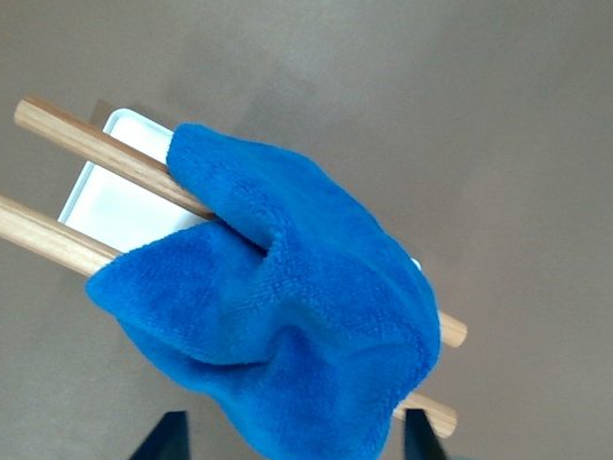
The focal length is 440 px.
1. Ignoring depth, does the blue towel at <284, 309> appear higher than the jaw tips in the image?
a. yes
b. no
a.
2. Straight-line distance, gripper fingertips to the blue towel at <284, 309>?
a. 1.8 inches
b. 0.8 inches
a.
